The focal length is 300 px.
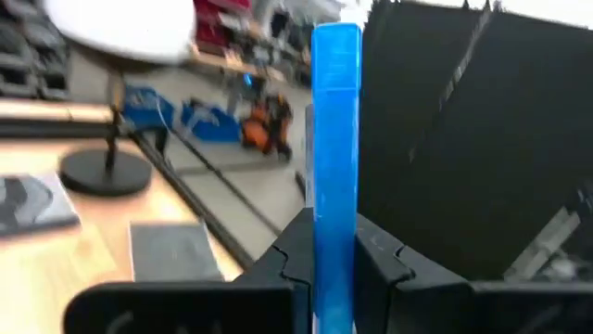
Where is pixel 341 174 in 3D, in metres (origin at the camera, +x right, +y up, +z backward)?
(0.012, -0.002, -0.080)

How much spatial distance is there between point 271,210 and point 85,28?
196.8 centimetres

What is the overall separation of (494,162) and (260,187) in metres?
1.68

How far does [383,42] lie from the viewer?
7.082 feet

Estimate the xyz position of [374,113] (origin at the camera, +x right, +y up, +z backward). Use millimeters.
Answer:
(562, 402, -2202)

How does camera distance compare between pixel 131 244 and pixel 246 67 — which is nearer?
pixel 131 244

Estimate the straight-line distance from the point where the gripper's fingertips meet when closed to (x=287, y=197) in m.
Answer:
2.49

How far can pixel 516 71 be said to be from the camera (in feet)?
4.93

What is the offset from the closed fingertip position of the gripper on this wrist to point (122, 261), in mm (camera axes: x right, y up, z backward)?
(-265, -116, -325)

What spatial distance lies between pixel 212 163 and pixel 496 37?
216.1 cm

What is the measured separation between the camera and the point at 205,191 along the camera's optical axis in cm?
219.5

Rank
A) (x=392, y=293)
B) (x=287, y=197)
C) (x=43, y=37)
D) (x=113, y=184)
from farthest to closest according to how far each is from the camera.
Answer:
1. (x=287, y=197)
2. (x=43, y=37)
3. (x=113, y=184)
4. (x=392, y=293)

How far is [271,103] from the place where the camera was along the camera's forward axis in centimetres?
299.6

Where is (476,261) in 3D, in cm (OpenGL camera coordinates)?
(97.2, -50.1, -162.4)

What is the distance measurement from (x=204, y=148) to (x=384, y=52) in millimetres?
1754

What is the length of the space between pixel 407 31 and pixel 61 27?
2049mm

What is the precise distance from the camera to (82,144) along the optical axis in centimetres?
63.6

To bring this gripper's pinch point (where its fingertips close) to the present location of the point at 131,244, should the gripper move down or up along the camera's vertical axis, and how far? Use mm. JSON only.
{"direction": "down", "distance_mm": 98}

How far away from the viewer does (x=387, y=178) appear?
209.3 cm

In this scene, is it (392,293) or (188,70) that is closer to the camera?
(392,293)

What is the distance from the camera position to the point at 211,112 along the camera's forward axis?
9.967 ft

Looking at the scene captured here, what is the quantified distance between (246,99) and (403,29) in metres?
2.07

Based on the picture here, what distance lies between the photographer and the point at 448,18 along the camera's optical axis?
1.78 meters

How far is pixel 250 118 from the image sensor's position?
10.216 feet

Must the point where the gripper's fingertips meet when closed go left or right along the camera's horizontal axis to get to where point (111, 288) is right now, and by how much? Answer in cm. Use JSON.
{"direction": "left", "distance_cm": 3.2}

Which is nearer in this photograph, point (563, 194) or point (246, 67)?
point (563, 194)

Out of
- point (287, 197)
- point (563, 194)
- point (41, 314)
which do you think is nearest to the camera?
point (41, 314)
